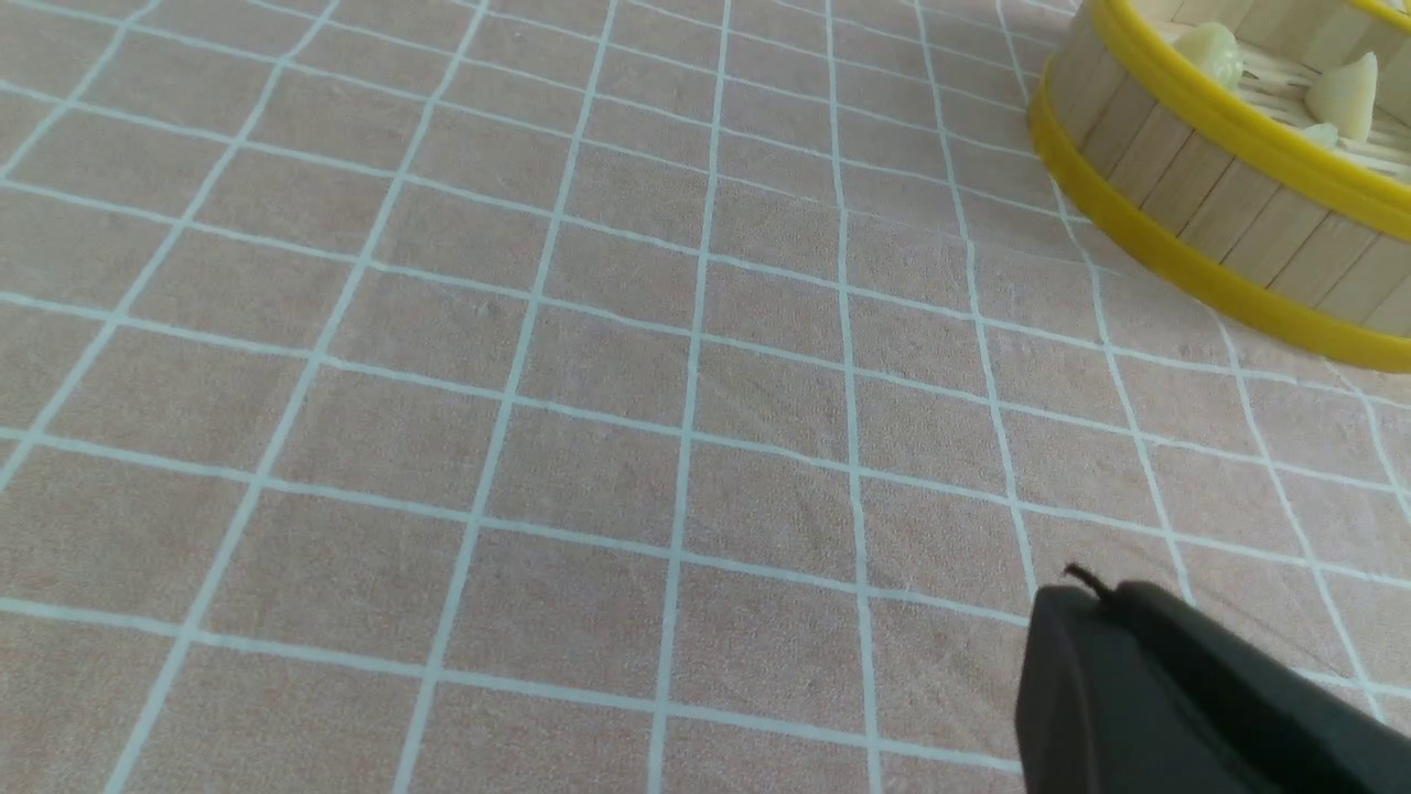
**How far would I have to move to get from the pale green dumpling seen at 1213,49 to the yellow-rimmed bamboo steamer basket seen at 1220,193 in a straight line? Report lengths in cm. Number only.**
10.2

